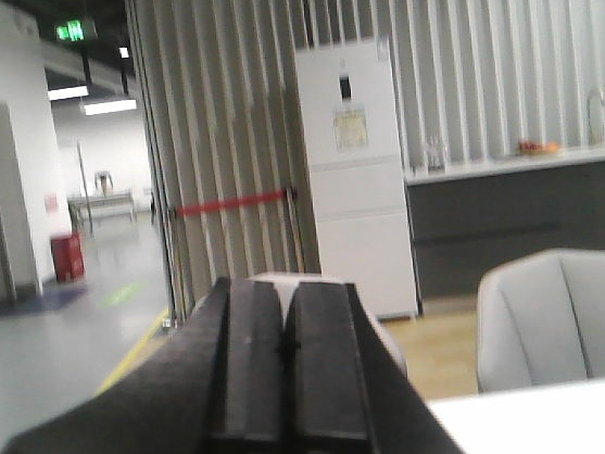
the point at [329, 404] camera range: 78mm
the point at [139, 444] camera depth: 66mm
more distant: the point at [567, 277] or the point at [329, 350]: The point at [567, 277]
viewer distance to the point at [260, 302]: 107mm
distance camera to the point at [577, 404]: 872mm
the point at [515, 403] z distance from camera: 898mm
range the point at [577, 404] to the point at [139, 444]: 956mm
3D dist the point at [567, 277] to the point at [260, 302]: 1173mm
